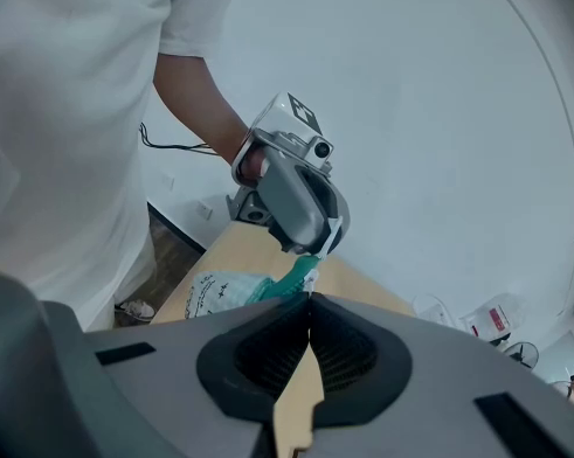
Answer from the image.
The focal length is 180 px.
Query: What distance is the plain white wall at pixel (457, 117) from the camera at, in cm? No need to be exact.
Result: Maybe 41cm.
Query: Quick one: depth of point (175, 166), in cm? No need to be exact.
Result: Depth: 86cm.
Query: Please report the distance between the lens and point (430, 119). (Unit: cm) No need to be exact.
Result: That's 45cm.
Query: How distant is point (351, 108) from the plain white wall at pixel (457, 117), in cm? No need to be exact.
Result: Best guess: 43cm.
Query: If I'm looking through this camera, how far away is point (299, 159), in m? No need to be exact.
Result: Somewhere near 0.18m.
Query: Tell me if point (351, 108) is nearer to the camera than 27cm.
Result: no
